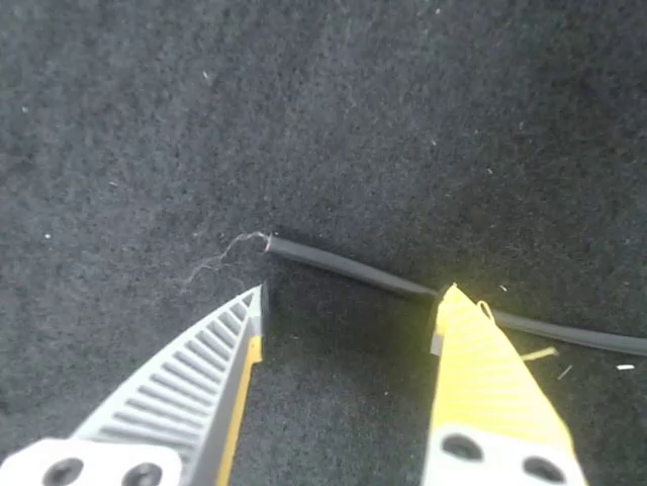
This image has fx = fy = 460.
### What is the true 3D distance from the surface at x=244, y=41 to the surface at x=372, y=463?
4.8 inches

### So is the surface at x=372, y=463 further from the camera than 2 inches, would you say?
yes

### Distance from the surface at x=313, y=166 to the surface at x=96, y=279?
2.5 inches

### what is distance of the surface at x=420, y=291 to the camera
4.8 inches

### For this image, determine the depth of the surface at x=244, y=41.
4.1 inches

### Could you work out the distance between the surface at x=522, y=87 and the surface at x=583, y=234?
1.7 inches

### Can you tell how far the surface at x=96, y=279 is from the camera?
4.7 inches

